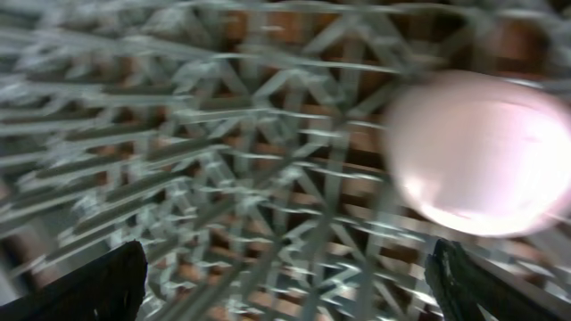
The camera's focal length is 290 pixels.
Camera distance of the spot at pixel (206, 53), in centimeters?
22.2

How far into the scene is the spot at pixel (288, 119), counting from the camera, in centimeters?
22.1

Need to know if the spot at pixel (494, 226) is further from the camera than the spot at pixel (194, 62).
no

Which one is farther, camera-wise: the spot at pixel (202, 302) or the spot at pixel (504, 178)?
spot at pixel (202, 302)

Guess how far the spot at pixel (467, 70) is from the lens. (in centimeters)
18.4

